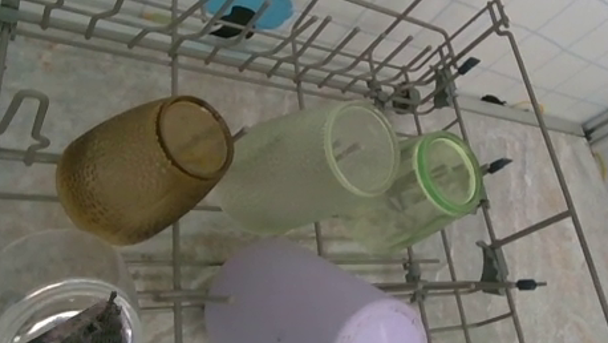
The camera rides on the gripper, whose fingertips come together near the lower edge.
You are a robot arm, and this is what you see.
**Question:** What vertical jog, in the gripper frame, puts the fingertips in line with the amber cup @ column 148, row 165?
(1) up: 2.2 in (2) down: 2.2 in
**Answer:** (2)

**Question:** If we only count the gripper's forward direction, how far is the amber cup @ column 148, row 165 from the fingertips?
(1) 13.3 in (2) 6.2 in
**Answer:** (2)

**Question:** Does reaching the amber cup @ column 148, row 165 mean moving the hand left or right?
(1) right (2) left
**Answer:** (2)

